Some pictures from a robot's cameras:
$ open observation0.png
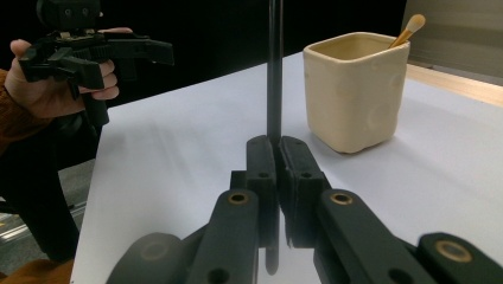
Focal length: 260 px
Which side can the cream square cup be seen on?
right

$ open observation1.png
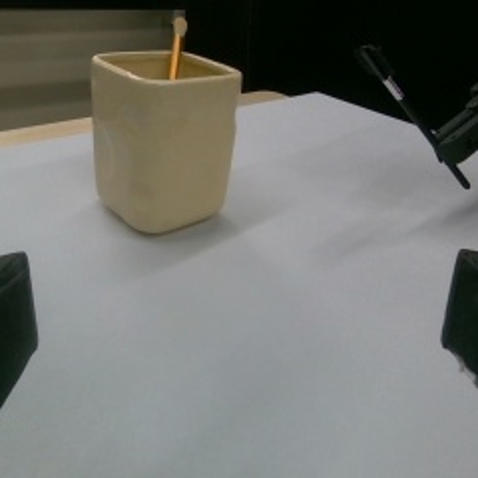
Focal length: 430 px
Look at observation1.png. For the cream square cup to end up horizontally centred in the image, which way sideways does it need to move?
right

